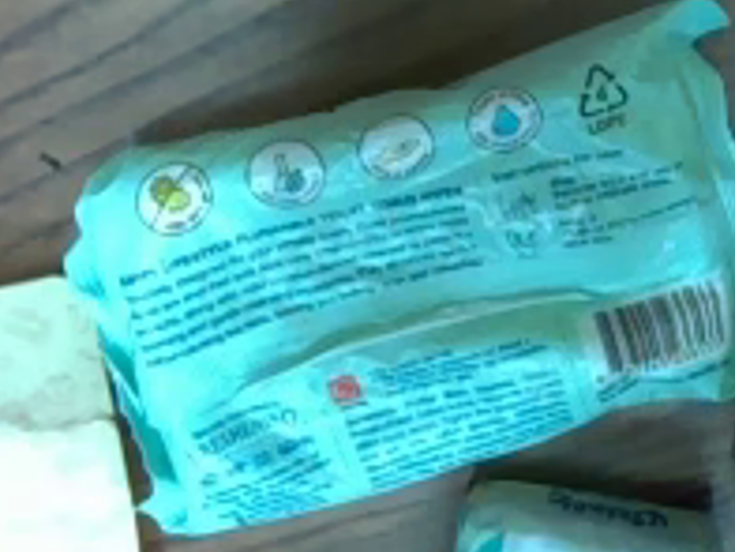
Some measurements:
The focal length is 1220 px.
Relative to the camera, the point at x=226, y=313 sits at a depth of 22.2 cm.
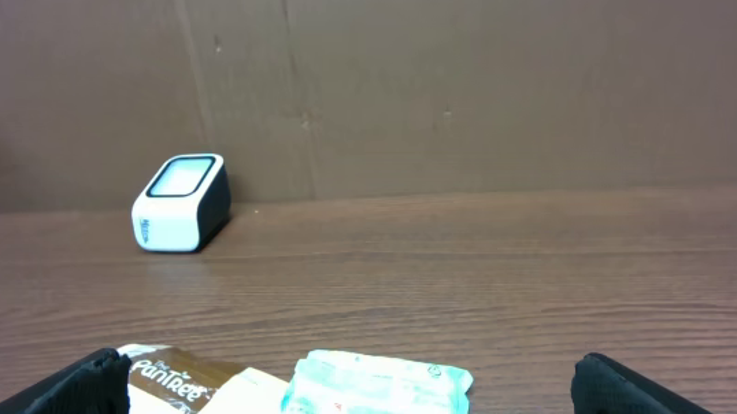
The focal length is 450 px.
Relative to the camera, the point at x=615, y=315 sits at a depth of 36.8 cm.
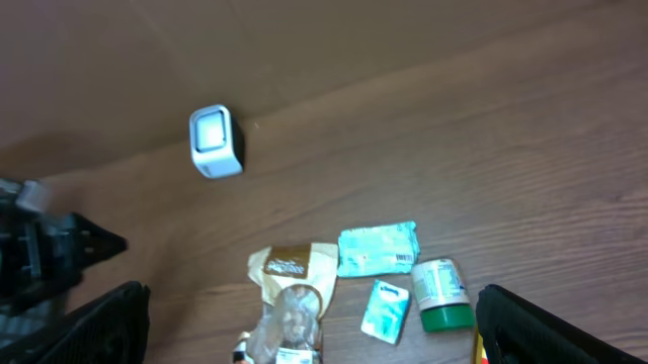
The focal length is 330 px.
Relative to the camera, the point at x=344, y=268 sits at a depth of 50.2 cm.
